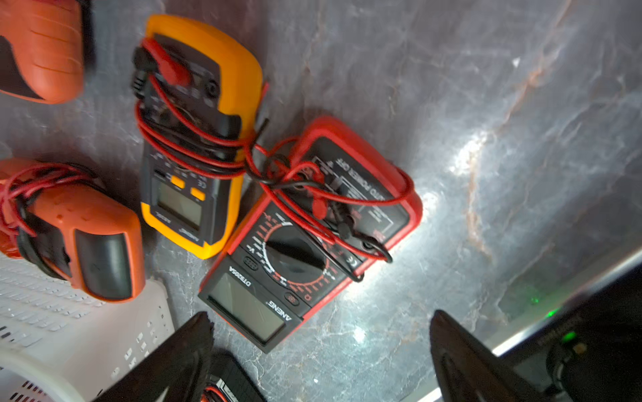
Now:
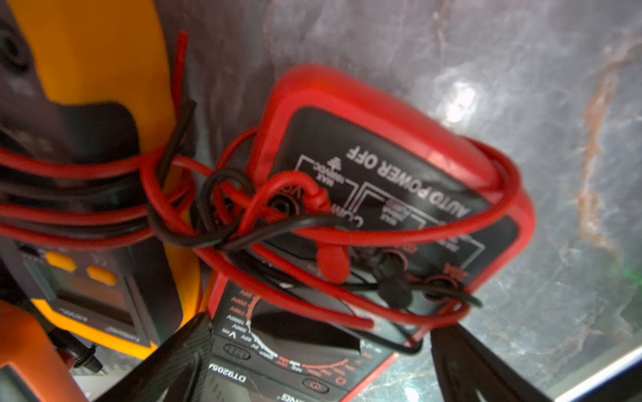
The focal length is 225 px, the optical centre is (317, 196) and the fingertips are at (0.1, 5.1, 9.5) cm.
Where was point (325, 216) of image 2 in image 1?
[320, 184]
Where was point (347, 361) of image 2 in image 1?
[314, 283]
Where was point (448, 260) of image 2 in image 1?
[376, 227]
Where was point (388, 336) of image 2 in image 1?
[342, 263]
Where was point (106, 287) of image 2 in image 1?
[196, 201]
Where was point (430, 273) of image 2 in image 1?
[367, 233]
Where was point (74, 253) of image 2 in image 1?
[189, 178]
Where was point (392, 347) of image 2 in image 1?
[340, 272]
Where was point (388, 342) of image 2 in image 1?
[341, 266]
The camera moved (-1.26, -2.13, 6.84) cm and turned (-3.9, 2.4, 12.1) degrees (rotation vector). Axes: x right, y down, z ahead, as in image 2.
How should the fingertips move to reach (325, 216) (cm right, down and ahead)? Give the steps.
In image 1: (320, 184)
Lens distortion: small
With the camera's turn undone = (320, 184) rotated by (3.9, -2.4, -12.1) degrees = (306, 169)
Parallax in y = 169 − 216 = -47 px
Pixels from centre = 169 − 196 = -27 px
Depth = (focal length × move down − pixels from centre × move ahead) / parallax = (225 × (-2.13) − (-27) × 6.84) / (-47) = (-479.25 − (-184.68)) / (-47) = -294.57 / (-47) = 6.3 cm
Right of the camera = (x − centre x) × depth / focal length = (325 − 317) × 6.3 / 225 = 0.2 cm
Down from the camera = (y − centre y) × depth / focal length = (216 − 196) × 6.3 / 225 = 0.6 cm
From the fingertips = (right, down, depth) − fingertips = (0.2, 0.6, 6.3) − (0.1, 5.1, 9.5) = (0.1, -4.5, -3.2) cm
Between the fingers? no
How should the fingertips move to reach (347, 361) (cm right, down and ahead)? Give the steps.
In image 1: (314, 283)
Lens distortion: small
With the camera's turn undone = (314, 283) rotated by (3.9, -2.4, -12.1) degrees = (321, 266)
Parallax in y = 266 − 361 = -95 px
Pixels from centre = 266 − 196 = 70 px
Depth = (focal length × move down − pixels from centre × move ahead) / parallax = (225 × (-2.13) − 70 × 6.84) / (-95) = (-479.25 − 478.8) / (-95) = -958.05 / (-95) = 10.1 cm
Right of the camera ≈ 1.4 cm
Down from the camera ≈ 6.9 cm
From the fingertips = (right, down, depth) − fingertips = (1.4, 6.9, 10.1) − (0.1, 5.1, 9.5) = (1.3, 1.8, 0.6) cm
Between the fingers? no
